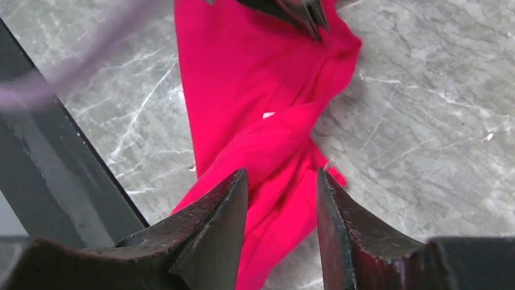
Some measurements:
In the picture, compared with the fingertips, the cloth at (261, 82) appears higher.
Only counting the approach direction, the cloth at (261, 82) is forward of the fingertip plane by 15.7 cm.
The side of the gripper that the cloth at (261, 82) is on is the left.
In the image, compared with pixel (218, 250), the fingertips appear higher.
